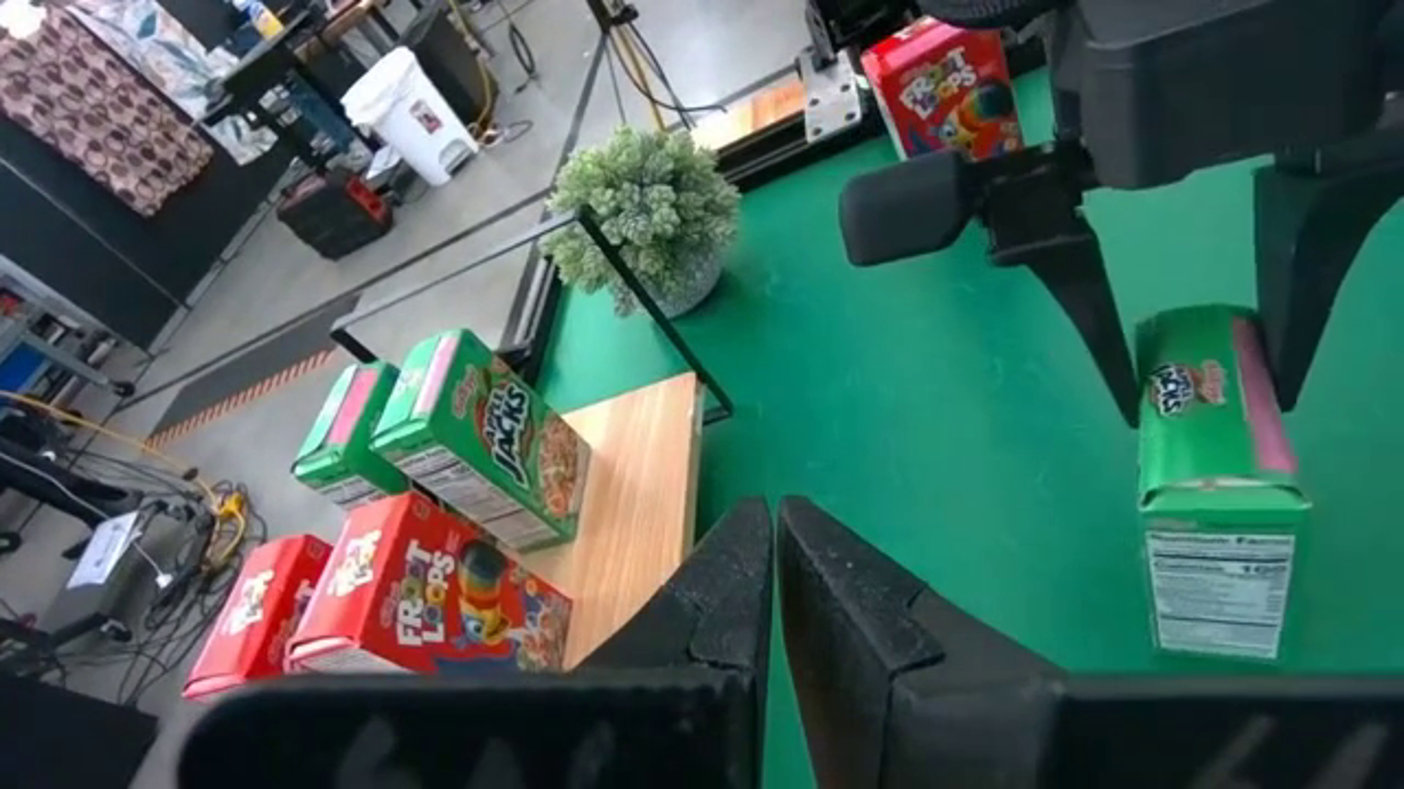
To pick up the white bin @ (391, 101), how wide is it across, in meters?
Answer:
Approximately 0.350 meters.
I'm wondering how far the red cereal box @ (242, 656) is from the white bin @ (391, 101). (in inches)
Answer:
Looks like 147.6 inches.
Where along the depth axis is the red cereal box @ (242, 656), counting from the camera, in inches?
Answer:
Close to 11.8 inches.
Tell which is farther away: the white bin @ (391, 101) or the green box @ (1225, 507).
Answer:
The white bin lies farther out.
